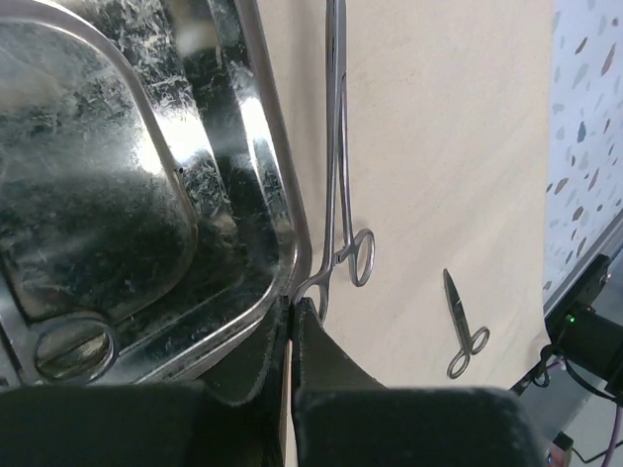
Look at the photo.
the spot at pixel (178, 137) camera range: 121 mm
the spot at pixel (224, 108) observed depth: 125 mm
depth of the spot at pixel (192, 326): 145 mm
depth at the spot at pixel (518, 275): 332 mm
the spot at pixel (23, 265) vs the spot at pixel (317, 133) nearer: the spot at pixel (23, 265)
measured depth of the spot at pixel (189, 164): 127 mm
real distance the spot at pixel (224, 108) to the spot at pixel (518, 275): 304 mm
3D distance between the spot at pixel (189, 164) and the spot at pixel (23, 265): 55 mm
